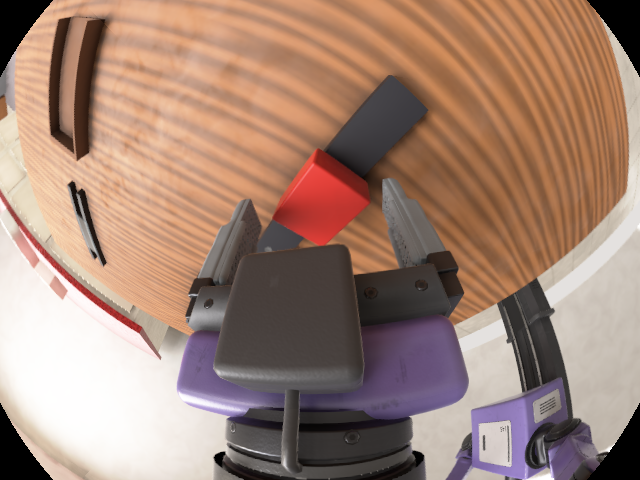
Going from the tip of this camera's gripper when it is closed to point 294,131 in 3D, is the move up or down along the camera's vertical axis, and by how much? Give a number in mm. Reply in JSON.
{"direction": "up", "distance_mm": 59}

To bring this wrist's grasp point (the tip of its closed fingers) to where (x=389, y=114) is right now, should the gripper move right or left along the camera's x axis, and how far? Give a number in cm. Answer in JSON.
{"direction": "right", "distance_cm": 5.0}

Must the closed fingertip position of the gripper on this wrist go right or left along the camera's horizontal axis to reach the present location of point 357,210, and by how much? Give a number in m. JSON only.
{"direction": "right", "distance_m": 0.028}

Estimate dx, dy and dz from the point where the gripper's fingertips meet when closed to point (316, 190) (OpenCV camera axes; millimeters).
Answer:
(-1, -7, -12)

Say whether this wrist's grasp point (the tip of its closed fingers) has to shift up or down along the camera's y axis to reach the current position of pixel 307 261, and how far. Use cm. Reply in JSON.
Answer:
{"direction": "down", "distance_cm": 3.2}

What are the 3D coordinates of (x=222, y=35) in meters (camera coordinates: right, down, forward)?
(-0.073, -0.152, 0.097)

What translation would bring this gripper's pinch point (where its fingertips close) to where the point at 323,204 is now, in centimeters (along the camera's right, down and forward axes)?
(0.4, 0.2, -0.4)

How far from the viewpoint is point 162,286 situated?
0.377m

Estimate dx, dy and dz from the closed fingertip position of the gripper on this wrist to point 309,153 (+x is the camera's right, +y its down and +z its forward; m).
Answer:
(-0.007, -0.044, 0.012)

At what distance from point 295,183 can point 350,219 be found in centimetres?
4.8

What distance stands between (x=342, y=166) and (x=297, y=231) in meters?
0.062

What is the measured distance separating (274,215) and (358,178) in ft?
0.232

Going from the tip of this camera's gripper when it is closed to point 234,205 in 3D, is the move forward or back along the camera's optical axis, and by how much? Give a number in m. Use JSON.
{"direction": "forward", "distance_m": 0.056}

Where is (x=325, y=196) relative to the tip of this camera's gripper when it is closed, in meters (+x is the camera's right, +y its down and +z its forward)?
(0.005, -0.003, -0.009)

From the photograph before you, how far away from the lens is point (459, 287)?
73 millimetres

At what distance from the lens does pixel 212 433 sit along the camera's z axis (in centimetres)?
201.5

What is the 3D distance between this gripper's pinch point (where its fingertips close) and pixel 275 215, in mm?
34

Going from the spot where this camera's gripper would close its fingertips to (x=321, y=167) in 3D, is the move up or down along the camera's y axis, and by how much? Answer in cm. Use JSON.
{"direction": "up", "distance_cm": 2.0}

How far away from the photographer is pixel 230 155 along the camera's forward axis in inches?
6.79

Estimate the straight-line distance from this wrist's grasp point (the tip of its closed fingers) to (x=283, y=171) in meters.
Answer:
0.052
